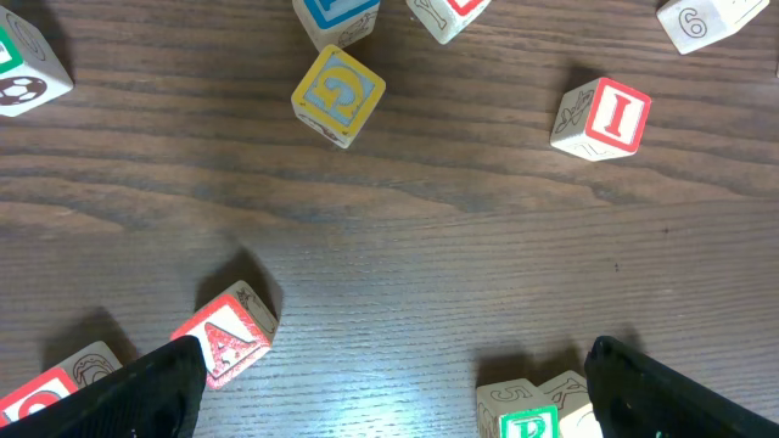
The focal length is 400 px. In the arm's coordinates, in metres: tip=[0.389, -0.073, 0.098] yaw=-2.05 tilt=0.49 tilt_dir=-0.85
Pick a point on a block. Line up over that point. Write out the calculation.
Block: pixel (604, 108)
Spot straight below the gripper: (350, 285)
Error right in the picture ≈ 0.117 m
Error up in the picture ≈ 0.088 m
Picture right, in the arm's axes = (cos(yaw), sin(yaw)) = (cos(-2.05), sin(-2.05)) = (-0.461, -0.887)
Picture up, in the arm's axes = (-sin(yaw), cos(yaw)) = (0.887, -0.461)
Move = error right * picture right + error up * picture up = 0.117 * (-0.461, -0.887) + 0.088 * (0.887, -0.461) = (0.024, -0.144) m
Goal = tip + move = (0.389, -0.073) + (0.024, -0.144) = (0.413, -0.217) m
Length of the move = sqrt(0.024^2 + (-0.144)^2) = 0.146 m
Already lined up (within 0.02 m)? 0.146 >= 0.02, so no
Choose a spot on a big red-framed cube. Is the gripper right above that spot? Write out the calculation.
Big red-framed cube: pixel (52, 385)
Spot straight below the gripper: (350, 285)
Error right in the picture ≈ -0.117 m
Error up in the picture ≈ -0.031 m
Picture right, in the arm's axes = (cos(yaw), sin(yaw)) = (cos(-2.05), sin(-2.05)) = (-0.461, -0.887)
Picture up, in the arm's axes = (-sin(yaw), cos(yaw)) = (0.887, -0.461)
Move = error right * picture right + error up * picture up = -0.117 * (-0.461, -0.887) + (-0.031) * (0.887, -0.461) = (0.026, 0.118) m
Goal = tip + move = (0.389, -0.073) + (0.026, 0.118) = (0.415, 0.045) m
Length of the move = sqrt(0.026^2 + 0.118^2) = 0.121 m
Lined up (within 0.02 m)? 0.121 >= 0.02, so no
